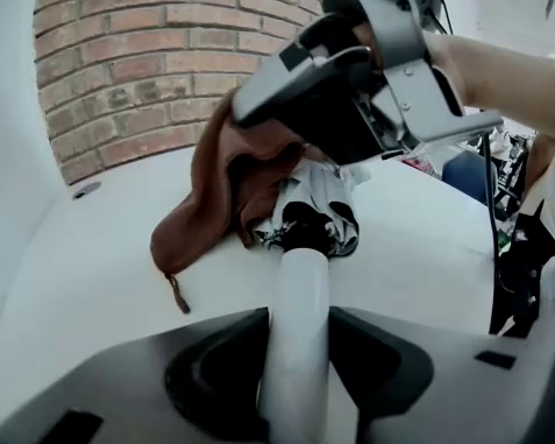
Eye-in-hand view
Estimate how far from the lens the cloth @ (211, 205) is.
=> 162 mm.
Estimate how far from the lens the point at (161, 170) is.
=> 323 mm.
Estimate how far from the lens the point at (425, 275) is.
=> 142 mm.
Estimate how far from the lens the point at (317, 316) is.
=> 92 mm.
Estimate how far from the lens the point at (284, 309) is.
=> 95 mm.
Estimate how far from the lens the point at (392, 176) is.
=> 335 mm.
